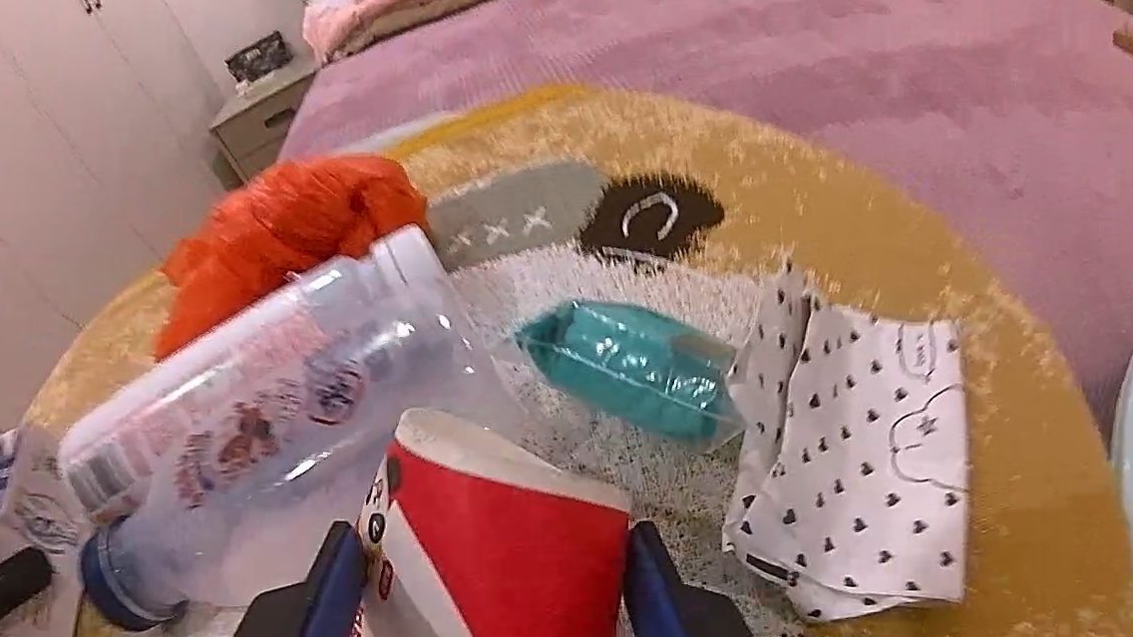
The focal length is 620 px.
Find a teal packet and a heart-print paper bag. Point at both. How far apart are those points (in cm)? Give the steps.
Teal packet: pixel (629, 368), depth: about 14.0 cm
Heart-print paper bag: pixel (859, 453), depth: about 13.4 cm
Difference in the image plane: about 6.3 cm
Depth difference = 14.0 - 13.4 = 0.6 cm
Distance = sqrt(difference in the image plane^2 + depth difference^2) = sqrt(6.3^2 + 0.6^2) = 6.3 cm
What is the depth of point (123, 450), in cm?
19.0
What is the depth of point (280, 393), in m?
0.161
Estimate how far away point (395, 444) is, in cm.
12.4
